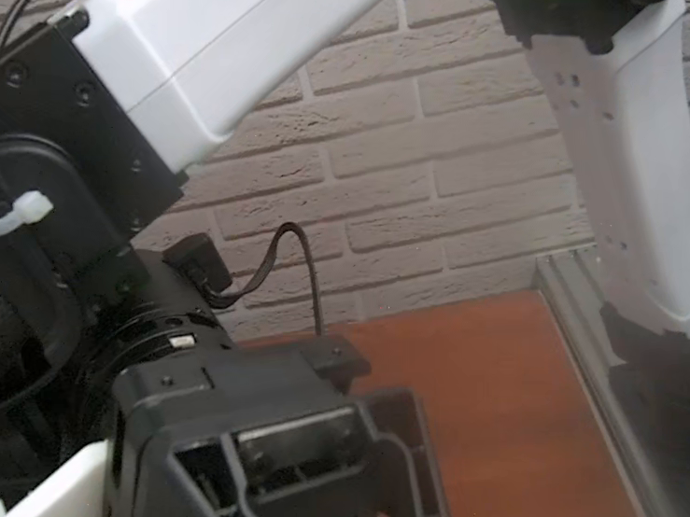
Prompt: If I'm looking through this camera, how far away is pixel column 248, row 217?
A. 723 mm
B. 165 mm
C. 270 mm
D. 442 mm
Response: A

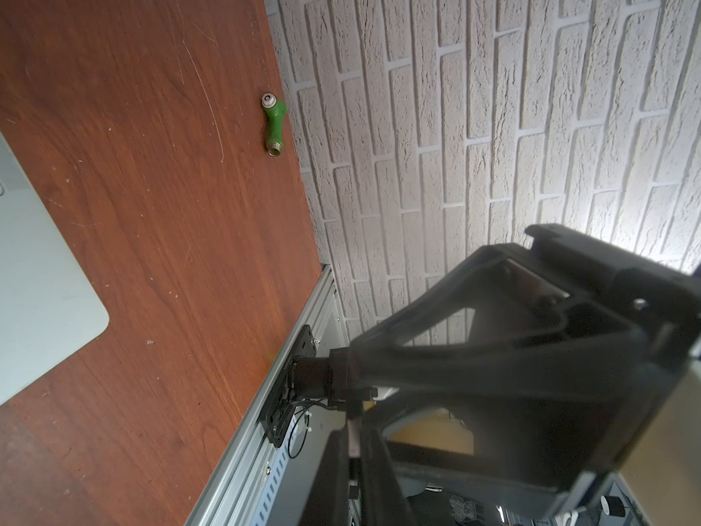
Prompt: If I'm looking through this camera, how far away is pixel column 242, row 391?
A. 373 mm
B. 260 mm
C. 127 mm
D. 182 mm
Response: A

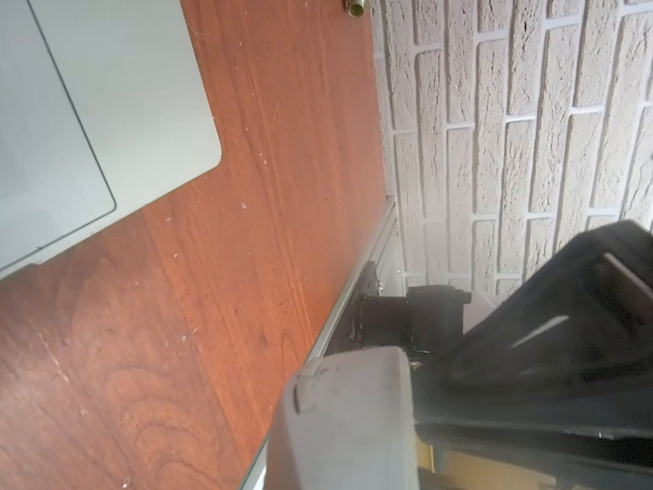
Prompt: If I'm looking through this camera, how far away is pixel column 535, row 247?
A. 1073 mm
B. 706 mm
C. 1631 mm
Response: B

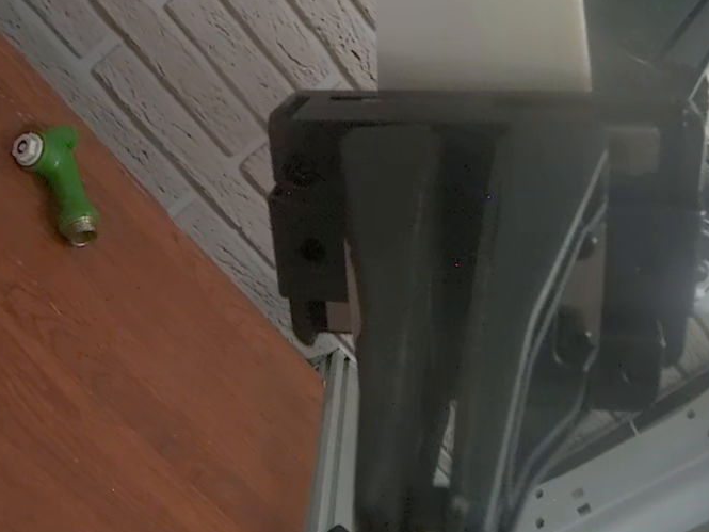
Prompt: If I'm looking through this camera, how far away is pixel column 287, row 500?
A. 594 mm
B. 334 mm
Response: A

